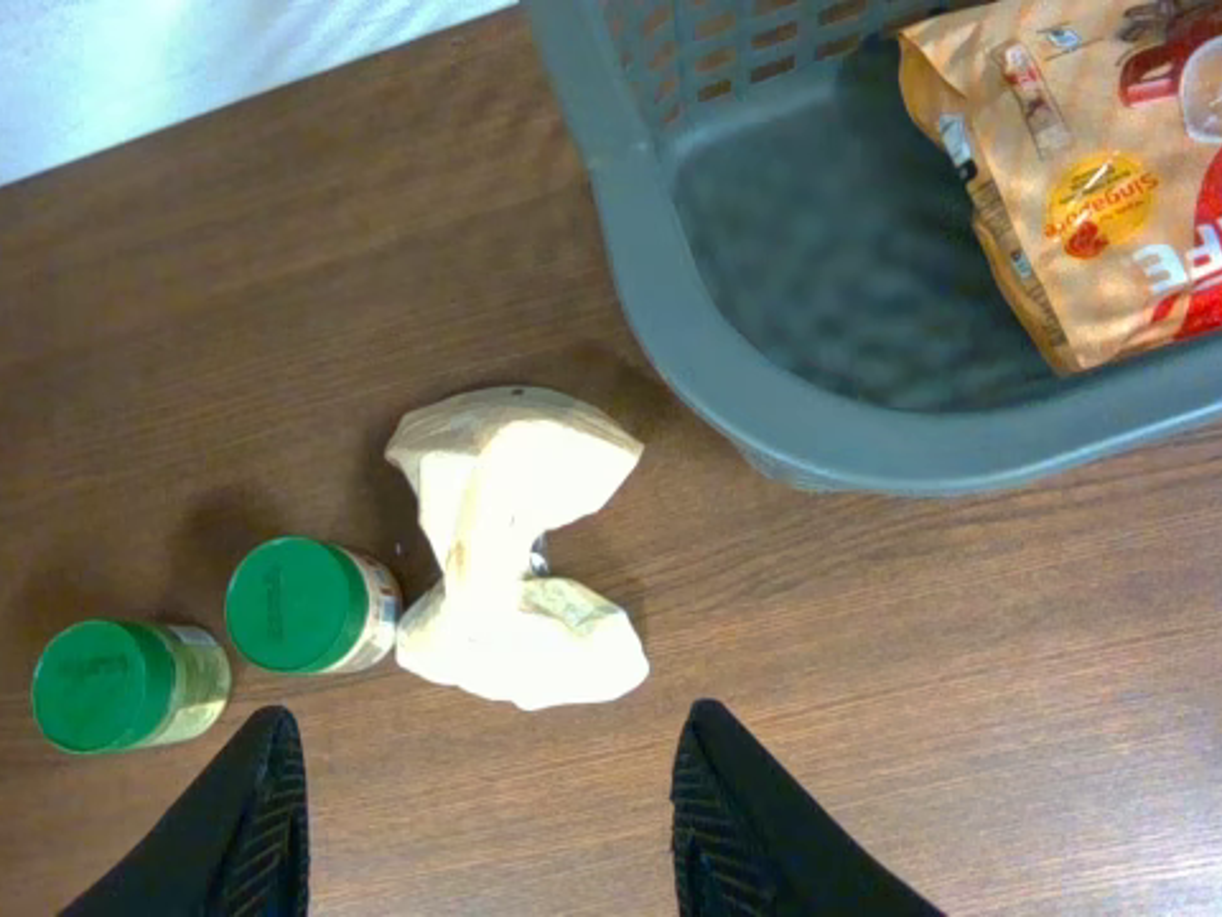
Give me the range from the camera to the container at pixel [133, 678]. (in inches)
In camera coordinates, the container at pixel [133, 678] has a depth of 16.0 inches.
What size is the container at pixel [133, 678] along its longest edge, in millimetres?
The real-world length of the container at pixel [133, 678] comes to approximately 98 millimetres.
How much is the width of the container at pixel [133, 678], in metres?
The physical width of the container at pixel [133, 678] comes out to 0.061 metres.
